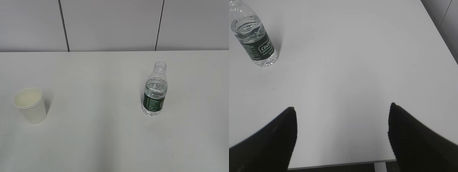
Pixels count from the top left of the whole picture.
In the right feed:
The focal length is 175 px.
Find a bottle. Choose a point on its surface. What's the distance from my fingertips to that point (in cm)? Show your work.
Where the fingertips would meet: pixel (342, 116), depth ≈ 12.1 cm
Bottle: pixel (254, 39), depth ≈ 36.4 cm
Forward = object depth − fingertip depth = 36.4 − 12.1 = 24.3 cm
Right of the fingertips ≈ -18.5 cm
Down from the fingertips ≈ -10.8 cm
Straight-line distance = √(forward² + right² + down²) = √(24.3² + (-18.5)² + (-10.8)²) = 32.4 cm
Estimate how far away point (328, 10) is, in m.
0.561
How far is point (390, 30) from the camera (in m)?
0.496
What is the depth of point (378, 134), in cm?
33.1
